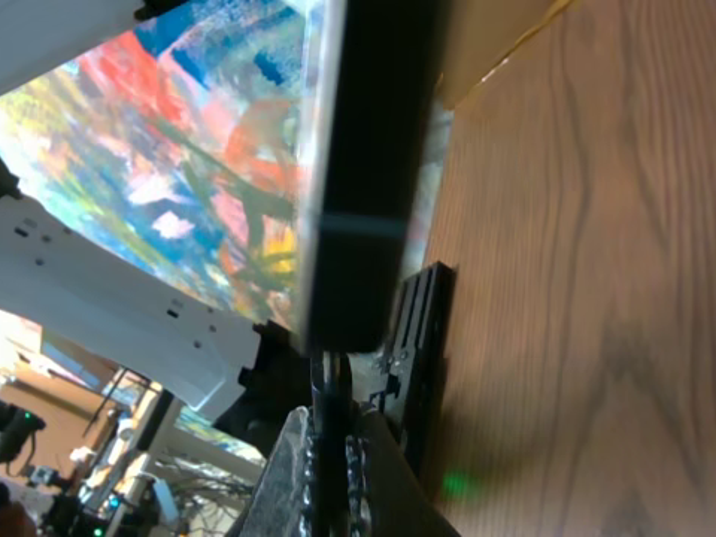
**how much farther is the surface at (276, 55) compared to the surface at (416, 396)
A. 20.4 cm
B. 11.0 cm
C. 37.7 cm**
C

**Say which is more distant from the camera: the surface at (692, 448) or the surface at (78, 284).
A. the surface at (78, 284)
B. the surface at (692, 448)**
A

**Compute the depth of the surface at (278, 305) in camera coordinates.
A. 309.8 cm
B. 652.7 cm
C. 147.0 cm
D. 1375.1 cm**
C

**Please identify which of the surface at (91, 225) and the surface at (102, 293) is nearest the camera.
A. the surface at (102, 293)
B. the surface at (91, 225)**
A

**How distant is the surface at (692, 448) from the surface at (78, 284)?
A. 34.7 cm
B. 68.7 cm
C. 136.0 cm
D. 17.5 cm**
A

